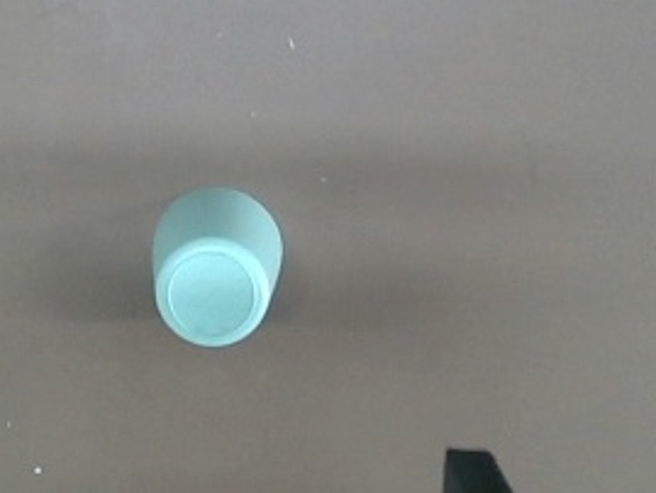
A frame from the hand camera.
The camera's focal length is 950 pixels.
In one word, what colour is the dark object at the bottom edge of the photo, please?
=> Black
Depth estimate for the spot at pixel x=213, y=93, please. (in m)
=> 0.527 m
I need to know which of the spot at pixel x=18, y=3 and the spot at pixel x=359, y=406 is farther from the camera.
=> The spot at pixel x=359, y=406
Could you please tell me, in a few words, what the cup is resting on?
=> A plain, flat surface.
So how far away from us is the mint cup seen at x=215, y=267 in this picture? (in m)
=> 0.469 m
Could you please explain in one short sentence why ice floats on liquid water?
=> Ice floats because it is less dense than liquid water.
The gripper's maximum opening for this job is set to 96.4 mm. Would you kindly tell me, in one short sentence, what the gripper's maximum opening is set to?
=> The gripper's maximum opening is set to 96.4 mm.
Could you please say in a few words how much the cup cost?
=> I can't tell from the photo.
